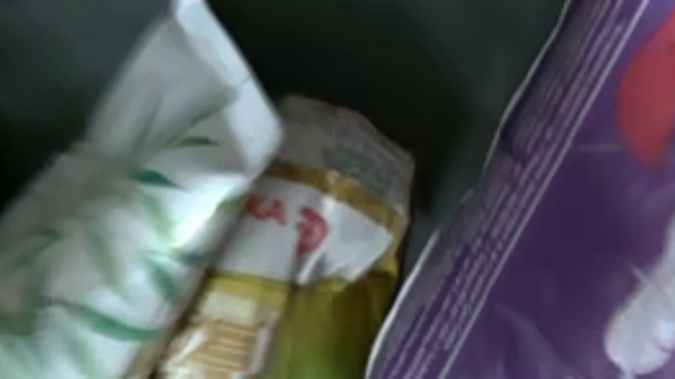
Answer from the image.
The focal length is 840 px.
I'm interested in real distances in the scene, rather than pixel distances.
1. How far is the spot at x=614, y=341 away from the spot at x=655, y=295?
0.4 in
2. How far does the camera sit from the spot at x=617, y=282?
A. 8.0 in
B. 5.1 in
B. 5.1 in
3. How far back from the lens is the spot at x=655, y=295?
A. 7.9 in
B. 5.1 in
B. 5.1 in
4. What distance is there between the spot at x=47, y=217 and the spot at x=457, y=354?
A. 2.9 in
B. 5.8 in
A. 2.9 in
5. distance camera the spot at x=47, y=217
A. 5.8 in
B. 23.7 in
C. 11.8 in
D. 47.7 in
A. 5.8 in
6. What is the distance between the camera and the spot at x=457, y=354?
A. 3.8 in
B. 5.4 in
C. 2.7 in
D. 1.9 in
B. 5.4 in
